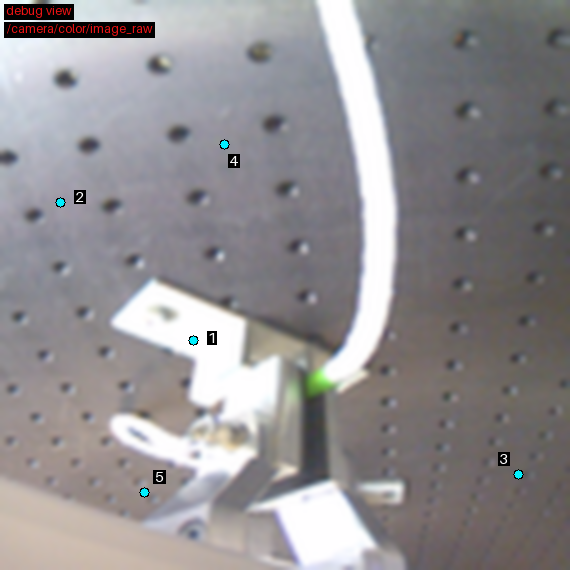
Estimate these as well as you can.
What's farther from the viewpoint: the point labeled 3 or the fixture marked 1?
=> point labeled 3
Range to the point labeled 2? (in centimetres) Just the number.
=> 16.6
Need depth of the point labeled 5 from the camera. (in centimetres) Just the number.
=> 29.5
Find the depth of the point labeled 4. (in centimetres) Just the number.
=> 15.4
